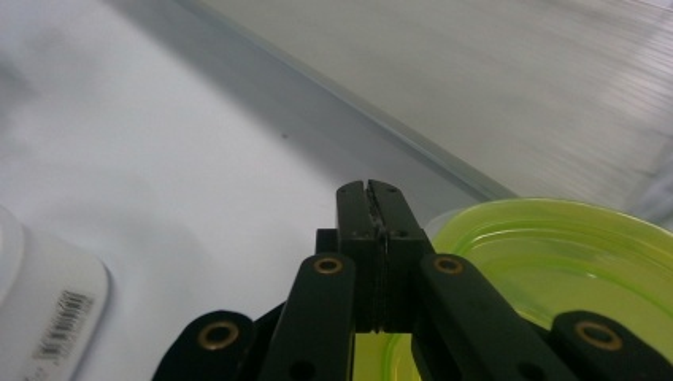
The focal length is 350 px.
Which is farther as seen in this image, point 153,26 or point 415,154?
point 153,26

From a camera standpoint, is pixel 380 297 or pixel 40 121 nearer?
pixel 380 297

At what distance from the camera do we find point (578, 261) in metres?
0.128

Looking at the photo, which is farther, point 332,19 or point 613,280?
point 332,19

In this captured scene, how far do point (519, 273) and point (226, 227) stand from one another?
0.141 m

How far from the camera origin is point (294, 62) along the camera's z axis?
8.67 inches

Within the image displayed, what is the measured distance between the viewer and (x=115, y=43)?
0.274 meters

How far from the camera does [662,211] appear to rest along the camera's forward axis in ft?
0.497

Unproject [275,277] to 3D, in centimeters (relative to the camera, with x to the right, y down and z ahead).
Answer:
(-3.0, 4.2, 16.9)

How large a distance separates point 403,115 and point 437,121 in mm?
18

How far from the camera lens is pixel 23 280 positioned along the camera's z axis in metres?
0.122

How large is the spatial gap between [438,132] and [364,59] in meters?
0.068

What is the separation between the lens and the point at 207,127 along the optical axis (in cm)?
21.9

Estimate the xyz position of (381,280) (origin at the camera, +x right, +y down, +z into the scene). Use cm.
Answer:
(1.1, 2.1, 7.9)

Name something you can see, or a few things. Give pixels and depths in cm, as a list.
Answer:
- barcode label [59, 316]: 13.9 cm
- yellow-green bowl [554, 262]: 13.2 cm

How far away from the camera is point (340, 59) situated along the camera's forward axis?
0.209 m

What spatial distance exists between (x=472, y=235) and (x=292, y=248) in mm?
85

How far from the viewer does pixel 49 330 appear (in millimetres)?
136
